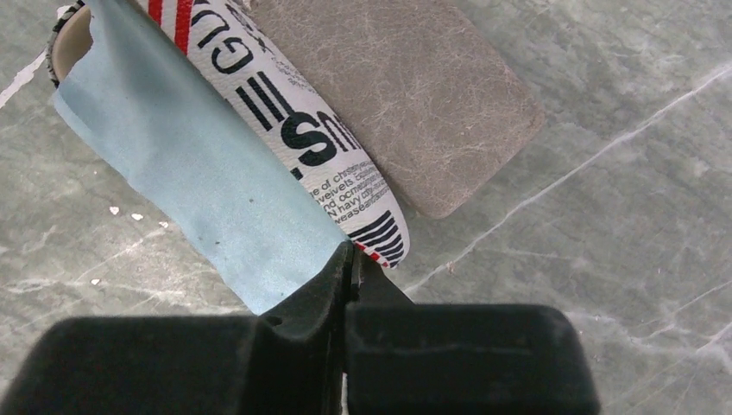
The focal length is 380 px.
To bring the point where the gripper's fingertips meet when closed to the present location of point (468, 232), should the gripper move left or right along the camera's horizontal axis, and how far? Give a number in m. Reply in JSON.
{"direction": "right", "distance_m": 0.053}

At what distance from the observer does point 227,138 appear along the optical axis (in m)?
0.146

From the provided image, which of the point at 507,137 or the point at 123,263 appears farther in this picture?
the point at 123,263

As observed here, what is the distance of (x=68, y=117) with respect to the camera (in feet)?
0.494

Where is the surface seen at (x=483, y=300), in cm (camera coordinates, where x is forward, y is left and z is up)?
(18.9, -5.6, -4.8)

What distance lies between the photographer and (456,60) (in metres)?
0.148

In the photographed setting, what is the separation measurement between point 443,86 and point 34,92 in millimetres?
187

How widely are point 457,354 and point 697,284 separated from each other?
0.234 meters

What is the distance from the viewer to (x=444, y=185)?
151 mm

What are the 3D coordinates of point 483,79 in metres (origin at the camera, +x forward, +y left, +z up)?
(0.149, -0.044, 0.050)

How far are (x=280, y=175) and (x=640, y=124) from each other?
0.592ft

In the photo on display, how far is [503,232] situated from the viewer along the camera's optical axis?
188mm

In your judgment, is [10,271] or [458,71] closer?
[458,71]

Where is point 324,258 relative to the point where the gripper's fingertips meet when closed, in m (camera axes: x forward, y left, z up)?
(0.010, 0.015, -0.004)

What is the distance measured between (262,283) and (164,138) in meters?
0.070

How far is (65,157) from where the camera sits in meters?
0.174

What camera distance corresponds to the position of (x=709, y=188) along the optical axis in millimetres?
193

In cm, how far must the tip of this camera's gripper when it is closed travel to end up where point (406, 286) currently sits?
4.8

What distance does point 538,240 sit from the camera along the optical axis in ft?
0.620

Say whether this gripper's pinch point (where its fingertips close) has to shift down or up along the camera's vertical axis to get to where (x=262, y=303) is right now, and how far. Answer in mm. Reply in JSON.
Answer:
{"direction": "down", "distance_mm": 23}

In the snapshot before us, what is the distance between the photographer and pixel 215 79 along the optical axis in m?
0.101

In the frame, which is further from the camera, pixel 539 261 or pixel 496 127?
pixel 539 261

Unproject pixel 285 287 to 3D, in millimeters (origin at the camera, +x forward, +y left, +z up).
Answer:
(160, 37, -35)

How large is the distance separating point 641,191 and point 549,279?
6.6 centimetres
